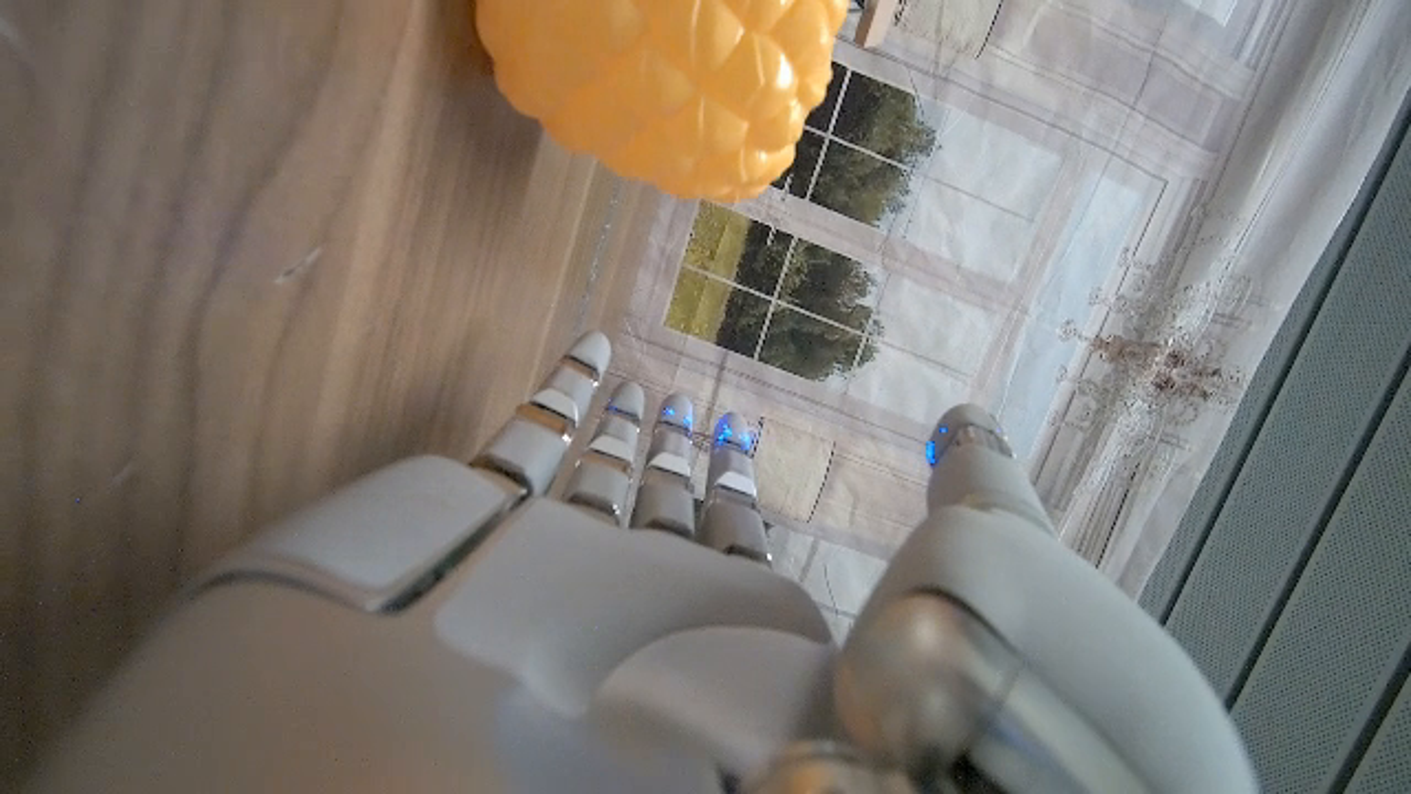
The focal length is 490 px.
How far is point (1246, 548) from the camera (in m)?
1.214
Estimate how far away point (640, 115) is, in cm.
13.6
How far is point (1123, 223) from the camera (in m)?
0.636
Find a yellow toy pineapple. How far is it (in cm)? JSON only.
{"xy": [673, 87], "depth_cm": 12.7}
